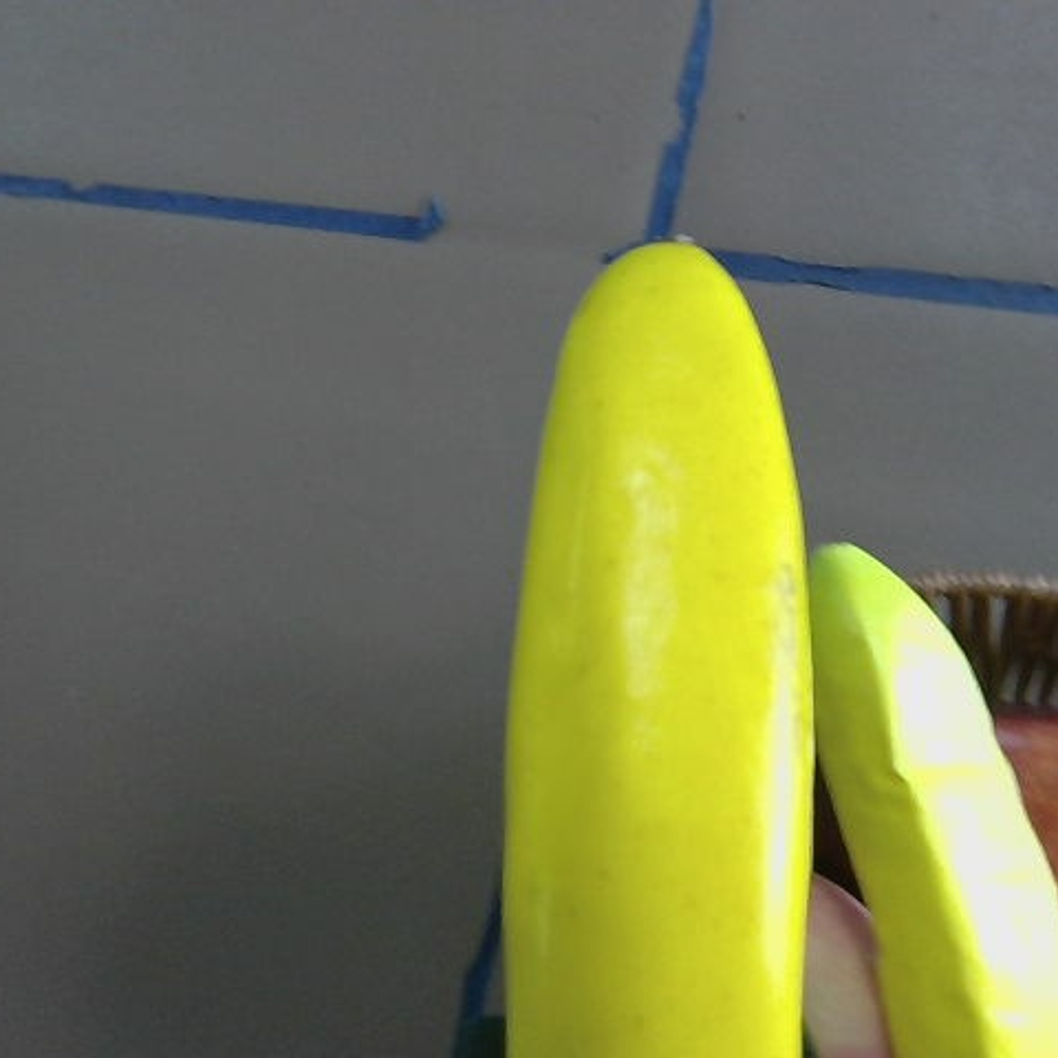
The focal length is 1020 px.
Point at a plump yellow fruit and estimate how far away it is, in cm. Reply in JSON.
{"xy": [657, 843], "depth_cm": 11.4}
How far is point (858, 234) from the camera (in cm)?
35.4
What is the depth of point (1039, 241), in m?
0.337
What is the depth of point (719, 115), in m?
0.378
